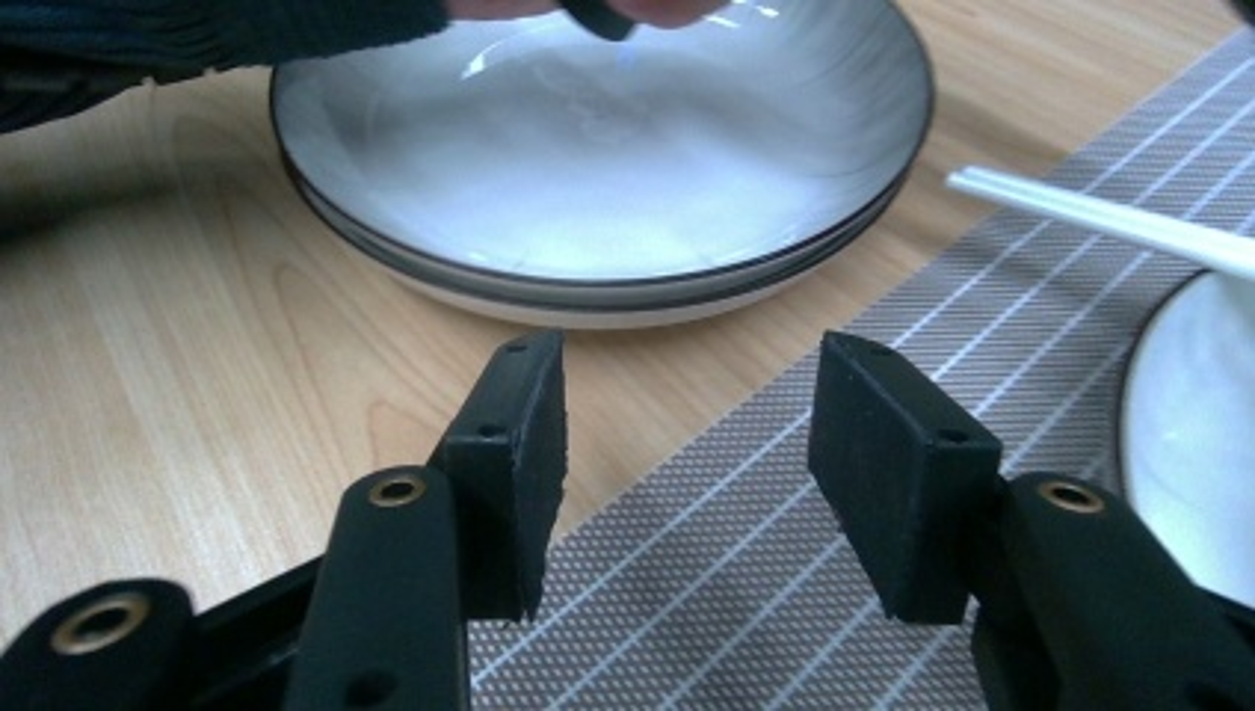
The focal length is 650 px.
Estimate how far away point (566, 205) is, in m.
0.186
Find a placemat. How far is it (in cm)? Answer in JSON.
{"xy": [711, 608], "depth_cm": 12.9}
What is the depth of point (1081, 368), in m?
0.164
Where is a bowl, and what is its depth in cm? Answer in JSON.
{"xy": [590, 185], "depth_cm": 19.1}
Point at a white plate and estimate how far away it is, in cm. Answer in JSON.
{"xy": [1188, 407], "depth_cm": 14.0}
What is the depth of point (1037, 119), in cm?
22.6
